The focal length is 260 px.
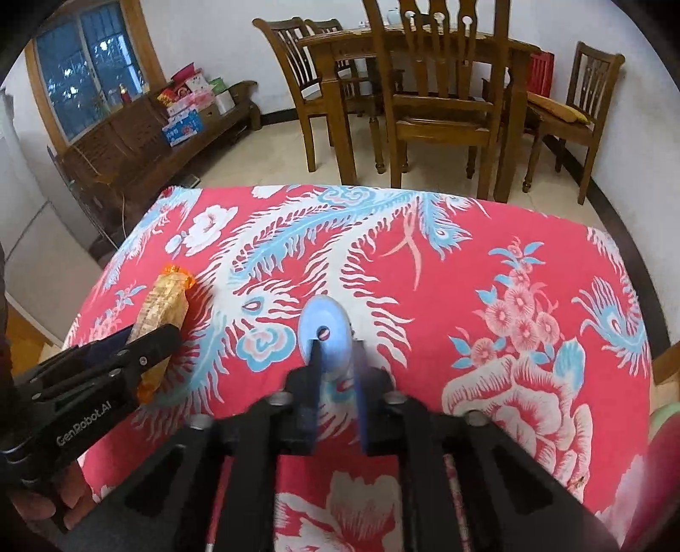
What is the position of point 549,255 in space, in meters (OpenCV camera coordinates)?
(0.166, -0.020, 0.155)

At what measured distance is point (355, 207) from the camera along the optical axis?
8.61 inches

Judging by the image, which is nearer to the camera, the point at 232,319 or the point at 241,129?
the point at 232,319

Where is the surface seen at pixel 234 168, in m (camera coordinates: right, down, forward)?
(-0.758, -0.829, 1.686)

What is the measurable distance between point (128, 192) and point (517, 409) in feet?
5.834

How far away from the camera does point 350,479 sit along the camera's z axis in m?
0.098

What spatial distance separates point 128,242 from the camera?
269 mm

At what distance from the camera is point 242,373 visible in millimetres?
142

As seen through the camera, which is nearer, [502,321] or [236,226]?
[502,321]

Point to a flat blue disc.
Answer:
(324,335)

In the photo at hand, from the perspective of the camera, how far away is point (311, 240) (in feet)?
0.658

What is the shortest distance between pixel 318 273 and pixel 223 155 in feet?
7.489

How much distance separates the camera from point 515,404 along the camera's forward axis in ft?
0.338

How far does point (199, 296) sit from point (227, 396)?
0.287 ft

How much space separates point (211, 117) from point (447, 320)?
242.5 centimetres

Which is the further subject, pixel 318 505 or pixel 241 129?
pixel 241 129

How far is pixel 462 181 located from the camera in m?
1.127

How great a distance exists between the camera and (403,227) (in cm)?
19.4
